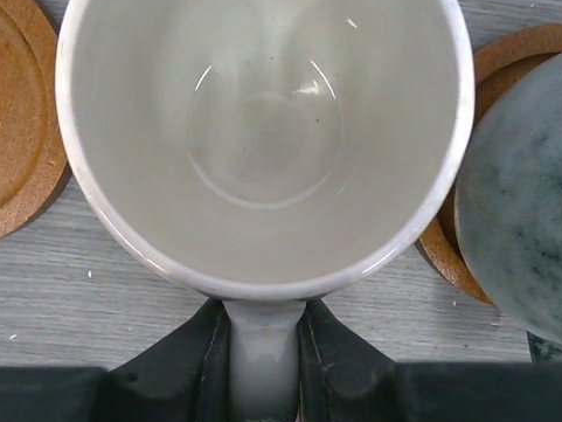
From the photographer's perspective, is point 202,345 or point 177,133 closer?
point 202,345

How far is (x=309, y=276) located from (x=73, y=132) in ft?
0.179

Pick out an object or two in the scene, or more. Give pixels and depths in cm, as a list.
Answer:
- grey-green cup (559, 209): 10.5 cm
- cream-white cup (264, 115): 16.2 cm

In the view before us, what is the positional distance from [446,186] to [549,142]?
0.122 feet

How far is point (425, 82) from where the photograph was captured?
0.108 metres

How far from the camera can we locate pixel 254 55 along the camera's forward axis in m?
0.150

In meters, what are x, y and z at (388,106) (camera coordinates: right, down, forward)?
(0.029, -0.028, 0.125)

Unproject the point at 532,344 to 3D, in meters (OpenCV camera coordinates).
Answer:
(0.091, 0.048, 0.164)

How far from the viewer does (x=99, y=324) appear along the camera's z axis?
18.6 centimetres

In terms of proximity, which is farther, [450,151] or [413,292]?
[413,292]

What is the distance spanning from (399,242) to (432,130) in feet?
0.094

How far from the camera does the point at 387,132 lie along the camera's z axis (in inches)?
4.93

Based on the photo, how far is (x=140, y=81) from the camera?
0.121 meters

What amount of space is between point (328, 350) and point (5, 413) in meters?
0.065

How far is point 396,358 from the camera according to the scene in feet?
0.642

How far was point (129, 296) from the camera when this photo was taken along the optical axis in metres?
0.185

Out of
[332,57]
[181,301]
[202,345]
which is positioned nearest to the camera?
[202,345]

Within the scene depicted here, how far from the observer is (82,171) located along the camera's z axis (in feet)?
0.291
